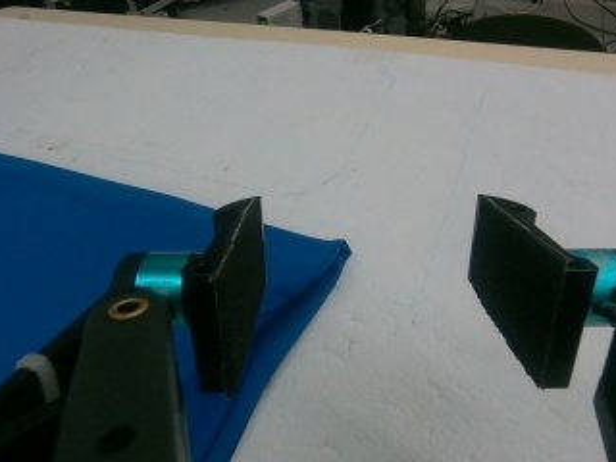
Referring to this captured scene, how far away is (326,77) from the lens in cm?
35.4

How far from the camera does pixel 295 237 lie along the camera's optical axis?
0.23m

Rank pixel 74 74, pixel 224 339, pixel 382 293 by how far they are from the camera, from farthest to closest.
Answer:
pixel 74 74
pixel 382 293
pixel 224 339

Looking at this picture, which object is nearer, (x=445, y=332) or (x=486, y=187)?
(x=445, y=332)

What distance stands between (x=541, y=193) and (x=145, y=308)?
0.23 m

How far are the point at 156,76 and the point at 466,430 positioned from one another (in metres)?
0.39

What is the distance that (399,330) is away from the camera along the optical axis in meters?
0.19

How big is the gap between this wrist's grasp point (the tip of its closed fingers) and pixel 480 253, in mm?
31

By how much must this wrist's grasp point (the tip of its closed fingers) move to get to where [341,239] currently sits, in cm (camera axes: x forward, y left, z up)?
(10.6, -0.4, 0.2)

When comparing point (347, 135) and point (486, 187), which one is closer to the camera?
point (486, 187)

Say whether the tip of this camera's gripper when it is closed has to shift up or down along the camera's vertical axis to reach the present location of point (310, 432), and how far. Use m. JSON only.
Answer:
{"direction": "down", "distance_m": 0.072}

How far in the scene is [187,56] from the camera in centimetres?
42.3

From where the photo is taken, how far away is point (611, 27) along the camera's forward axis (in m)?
1.63

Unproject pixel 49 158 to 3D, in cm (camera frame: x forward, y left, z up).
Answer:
(32.4, 19.6, 5.5)

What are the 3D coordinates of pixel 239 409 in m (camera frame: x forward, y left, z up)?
(0.168, 0.027, -0.071)

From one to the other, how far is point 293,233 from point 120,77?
289 millimetres

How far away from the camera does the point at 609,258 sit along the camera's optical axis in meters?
0.08

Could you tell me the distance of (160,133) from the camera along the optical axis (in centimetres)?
32.7

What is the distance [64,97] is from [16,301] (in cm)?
24.3

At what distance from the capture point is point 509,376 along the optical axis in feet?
0.54

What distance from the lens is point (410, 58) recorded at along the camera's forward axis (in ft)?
1.17

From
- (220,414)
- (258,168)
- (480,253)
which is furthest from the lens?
(258,168)

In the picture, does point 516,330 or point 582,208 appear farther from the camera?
point 582,208

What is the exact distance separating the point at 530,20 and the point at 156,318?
3.533 feet

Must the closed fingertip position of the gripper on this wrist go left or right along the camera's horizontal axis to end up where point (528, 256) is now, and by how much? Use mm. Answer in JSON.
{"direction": "right", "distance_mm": 30}

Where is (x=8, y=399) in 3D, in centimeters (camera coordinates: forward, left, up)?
(6.4, 4.5, -2.5)

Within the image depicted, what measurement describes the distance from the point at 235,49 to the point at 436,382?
37.1 centimetres
